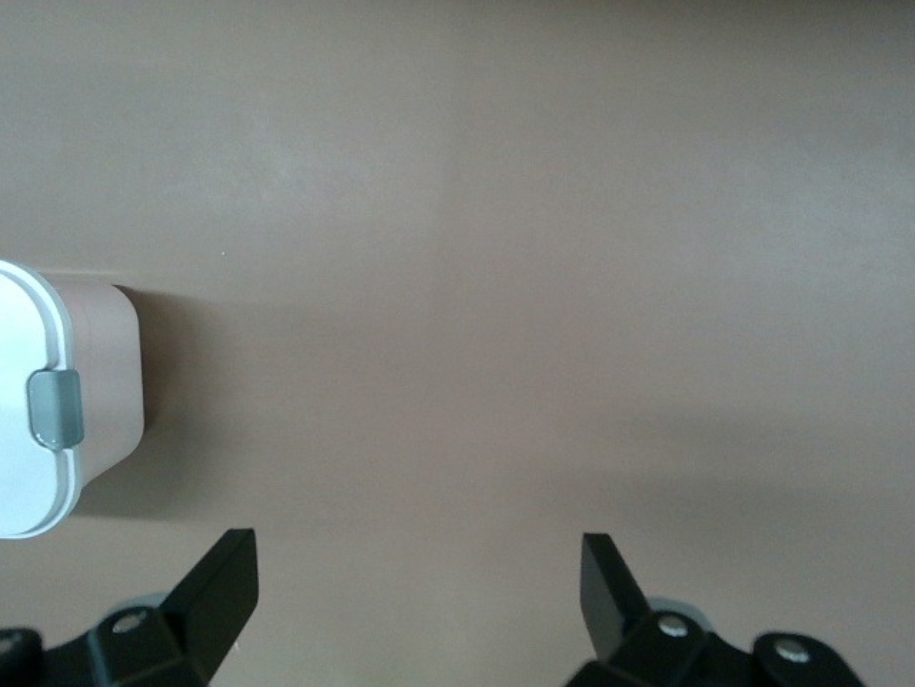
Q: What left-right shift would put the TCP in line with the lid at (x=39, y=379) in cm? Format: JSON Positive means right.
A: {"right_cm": -29.8}
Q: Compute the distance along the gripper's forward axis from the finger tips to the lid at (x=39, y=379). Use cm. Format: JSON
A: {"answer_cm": 24.5}
